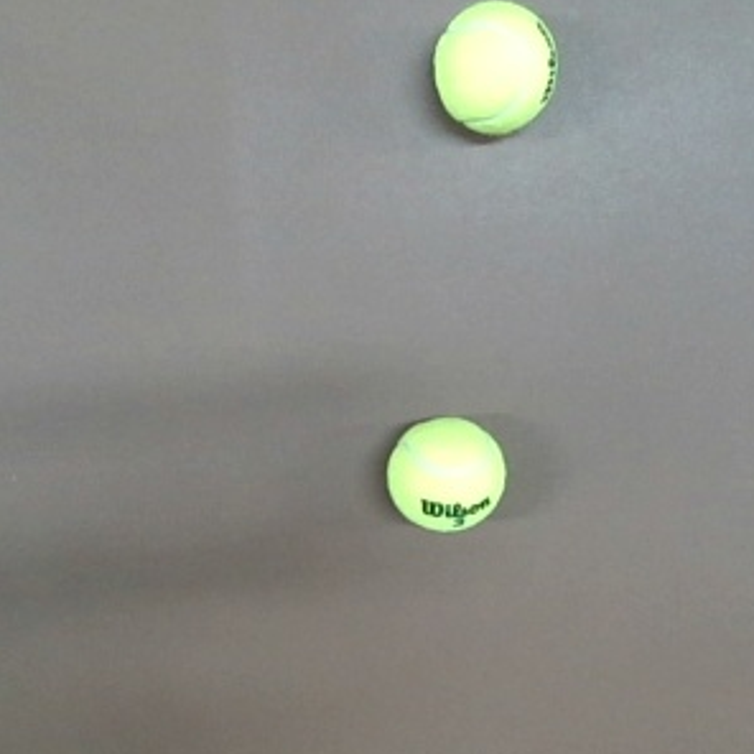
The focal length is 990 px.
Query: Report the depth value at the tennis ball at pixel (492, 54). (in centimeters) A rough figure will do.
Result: 51
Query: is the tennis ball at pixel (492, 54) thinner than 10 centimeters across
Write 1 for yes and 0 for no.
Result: 1
